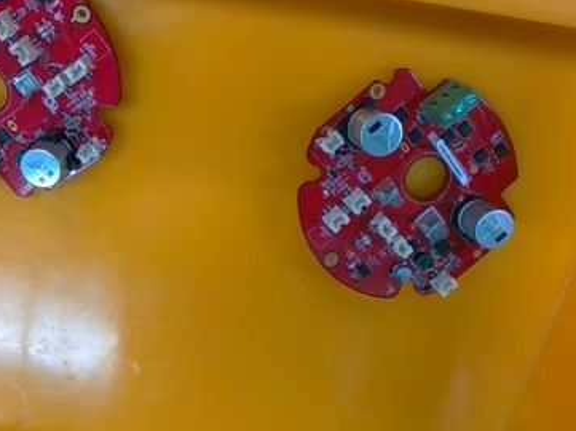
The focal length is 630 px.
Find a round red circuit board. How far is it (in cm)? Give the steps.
Pixel: (364, 224)
Opposite edges: (323, 266), (494, 110)
Size in pixels = √((494 − 323)² + (266 − 110)²) = 231 px
Real size ≈ 9.1 cm
Distance from the camera = focal length × real size / size in pixels = 630 × 9.1 / 231 = 24.8 cm
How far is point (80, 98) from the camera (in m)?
0.232
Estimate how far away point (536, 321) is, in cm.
28.5
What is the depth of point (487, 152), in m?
0.250
